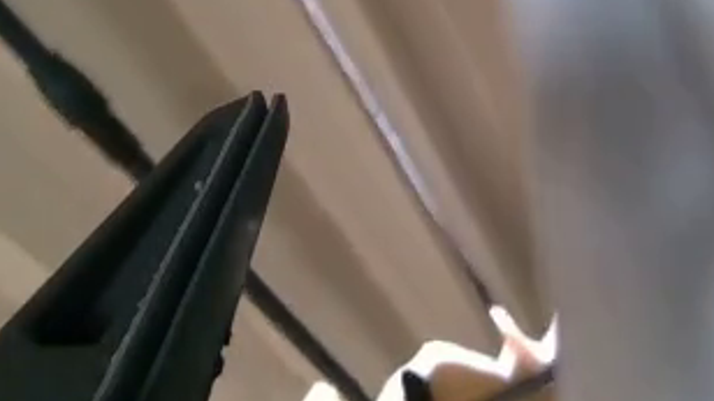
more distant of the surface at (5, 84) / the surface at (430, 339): the surface at (430, 339)
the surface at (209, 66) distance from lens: 84 cm
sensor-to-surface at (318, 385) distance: 131 cm
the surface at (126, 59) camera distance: 79 cm
